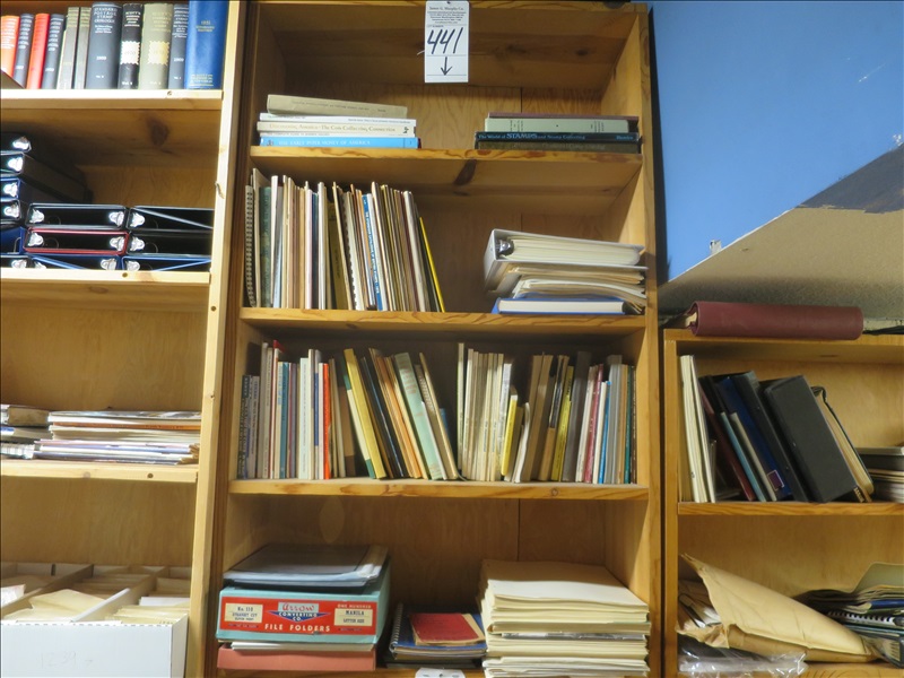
> Checking: how far is the black book cover located at (808, 437) from my camera right now?
1.5 meters
> quick q: the spot at (472, 286) farther from cam than the pine shelf board located at (443, 488)?
Yes
> what is distance of the spot at (276, 2) to the camera
1.7 meters
> Could you estimate how far the spiral-bound notebook located at (436, 635) is from the camera?
1.5 meters
